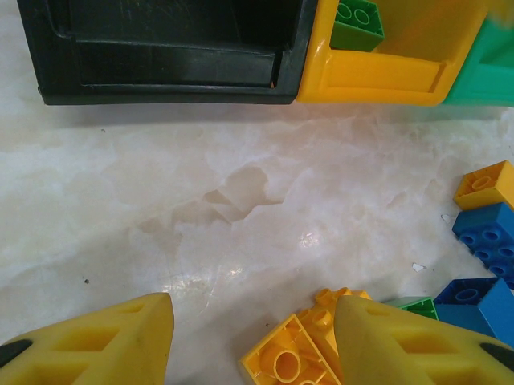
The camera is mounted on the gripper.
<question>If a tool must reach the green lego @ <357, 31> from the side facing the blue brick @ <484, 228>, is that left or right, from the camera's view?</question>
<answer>right</answer>
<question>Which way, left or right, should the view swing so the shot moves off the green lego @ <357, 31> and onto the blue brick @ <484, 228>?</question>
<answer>right</answer>
